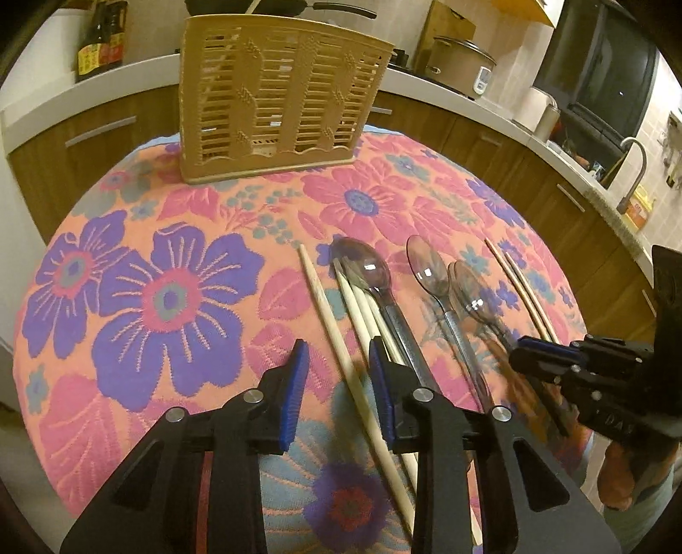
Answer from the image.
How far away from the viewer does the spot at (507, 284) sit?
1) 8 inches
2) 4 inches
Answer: 1) 8 inches
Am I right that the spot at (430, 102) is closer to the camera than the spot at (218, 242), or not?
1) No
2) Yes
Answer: 1) No
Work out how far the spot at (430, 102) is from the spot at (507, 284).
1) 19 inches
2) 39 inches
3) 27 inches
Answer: 1) 19 inches
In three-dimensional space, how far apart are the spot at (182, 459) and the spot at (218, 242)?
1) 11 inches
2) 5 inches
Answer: 2) 5 inches
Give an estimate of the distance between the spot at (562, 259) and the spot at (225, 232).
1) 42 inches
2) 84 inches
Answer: 1) 42 inches
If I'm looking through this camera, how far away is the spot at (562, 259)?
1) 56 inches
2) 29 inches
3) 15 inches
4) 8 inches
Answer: 2) 29 inches
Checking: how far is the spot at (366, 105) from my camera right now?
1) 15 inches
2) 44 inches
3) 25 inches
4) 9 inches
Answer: 4) 9 inches
